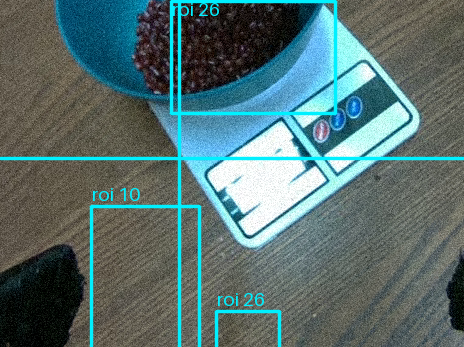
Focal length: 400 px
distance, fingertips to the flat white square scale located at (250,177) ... 17.7 cm
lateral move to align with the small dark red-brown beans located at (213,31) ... left 4.1 cm
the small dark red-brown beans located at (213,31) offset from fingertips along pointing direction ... 20.0 cm
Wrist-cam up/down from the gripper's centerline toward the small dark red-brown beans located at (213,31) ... up
